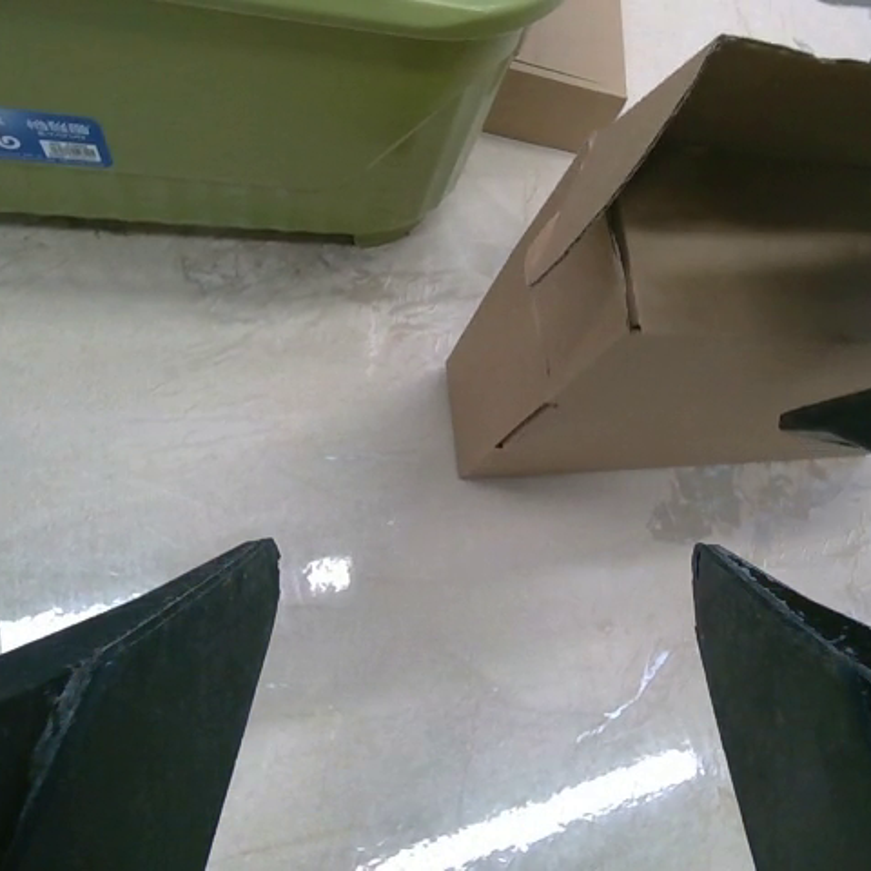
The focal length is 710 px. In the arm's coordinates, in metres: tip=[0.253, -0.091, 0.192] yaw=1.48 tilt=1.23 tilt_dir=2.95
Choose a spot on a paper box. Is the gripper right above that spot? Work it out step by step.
Paper box: at (733, 264)
Going straight down, the gripper lands at: (380, 643)
Offset right in the picture: about 0.068 m
Offset up in the picture: about 0.083 m
Picture right, in the arm's axes = (cos(yaw), sin(yaw)) = (cos(1.48), sin(1.48)) = (0.091, 0.996)
Picture up, in the arm's axes = (-sin(yaw), cos(yaw)) = (-0.996, 0.091)
Move = offset right * picture right + offset up * picture up = 0.068 * (0.091, 0.996) + 0.083 * (-0.996, 0.091) = (-0.076, 0.075) m
Goal = tip + move = (0.253, -0.091) + (-0.076, 0.075) = (0.177, -0.016) m
Length of the move = sqrt((-0.076)^2 + 0.075^2) = 0.107 m
Lined up (within 0.02 m)? 0.107 >= 0.02, so no
